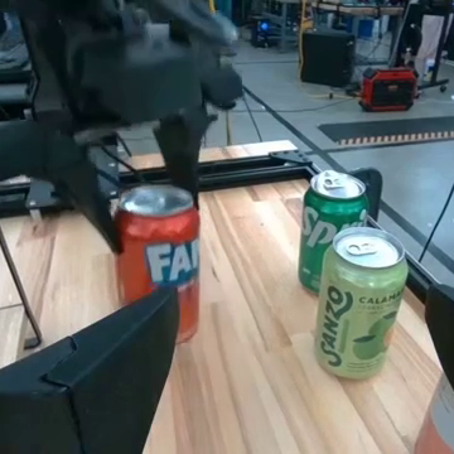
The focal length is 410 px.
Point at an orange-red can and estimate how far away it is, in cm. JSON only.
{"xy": [155, 215], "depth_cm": 28.4}
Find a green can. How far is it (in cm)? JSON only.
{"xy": [366, 264], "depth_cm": 29.7}
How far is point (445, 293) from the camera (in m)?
0.098
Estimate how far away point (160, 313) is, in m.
0.091
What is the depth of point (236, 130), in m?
3.267
